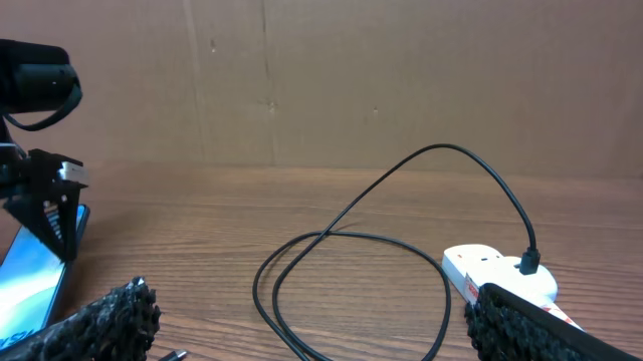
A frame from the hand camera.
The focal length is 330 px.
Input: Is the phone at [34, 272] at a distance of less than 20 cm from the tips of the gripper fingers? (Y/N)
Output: N.
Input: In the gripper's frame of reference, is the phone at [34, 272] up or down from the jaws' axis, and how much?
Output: 14.2 cm down.
